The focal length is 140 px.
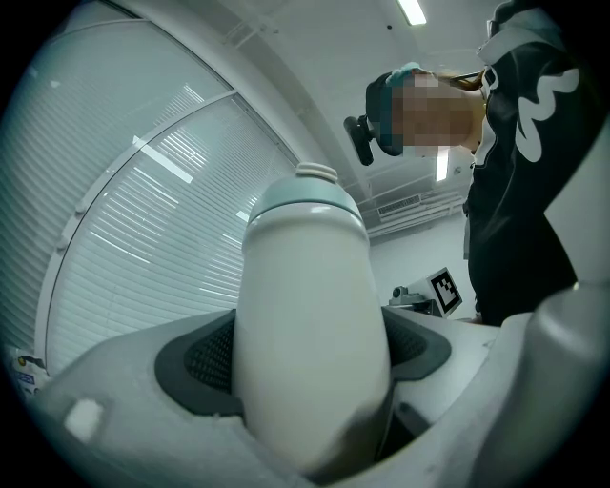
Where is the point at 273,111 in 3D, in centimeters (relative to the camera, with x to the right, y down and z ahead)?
(-31.3, -120.0, 103.0)

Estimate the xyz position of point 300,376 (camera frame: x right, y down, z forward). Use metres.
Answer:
(-0.003, 0.070, 0.059)

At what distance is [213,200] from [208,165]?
167 millimetres

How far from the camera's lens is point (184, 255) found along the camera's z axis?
36.5 centimetres

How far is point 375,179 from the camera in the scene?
2465 mm

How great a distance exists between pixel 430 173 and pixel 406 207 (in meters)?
0.83

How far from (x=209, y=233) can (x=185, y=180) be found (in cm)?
21.7

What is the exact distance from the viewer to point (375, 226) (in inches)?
115.22

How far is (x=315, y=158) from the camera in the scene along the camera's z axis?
5.708ft

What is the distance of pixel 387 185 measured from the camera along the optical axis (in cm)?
253.3

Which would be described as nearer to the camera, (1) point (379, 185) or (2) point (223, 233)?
(2) point (223, 233)

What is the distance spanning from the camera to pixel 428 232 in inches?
99.91

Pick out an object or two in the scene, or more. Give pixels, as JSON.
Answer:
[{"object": "white bottle", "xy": [306, 324]}, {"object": "lid", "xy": [305, 190]}]

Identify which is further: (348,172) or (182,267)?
(348,172)

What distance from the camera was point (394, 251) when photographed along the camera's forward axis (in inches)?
109.15

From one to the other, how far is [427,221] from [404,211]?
0.80 m

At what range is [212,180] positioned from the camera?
0.50 metres

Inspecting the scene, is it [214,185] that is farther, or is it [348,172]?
[348,172]
